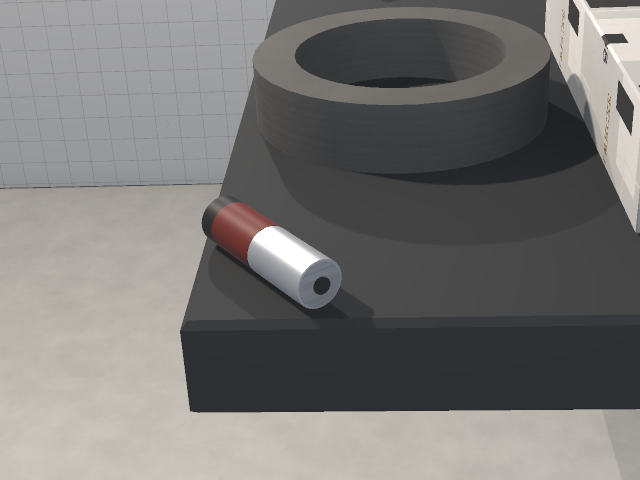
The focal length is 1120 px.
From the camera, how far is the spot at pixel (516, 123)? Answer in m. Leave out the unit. 0.375
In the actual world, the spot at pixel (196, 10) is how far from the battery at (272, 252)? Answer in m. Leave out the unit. 1.935
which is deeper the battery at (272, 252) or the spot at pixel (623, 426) spot at pixel (623, 426)
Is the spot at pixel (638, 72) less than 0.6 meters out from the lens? yes
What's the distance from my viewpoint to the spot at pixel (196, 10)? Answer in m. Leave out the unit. 2.168
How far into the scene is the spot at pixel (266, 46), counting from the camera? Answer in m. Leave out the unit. 0.414
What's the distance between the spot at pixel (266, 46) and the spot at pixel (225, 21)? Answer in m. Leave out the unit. 1.804
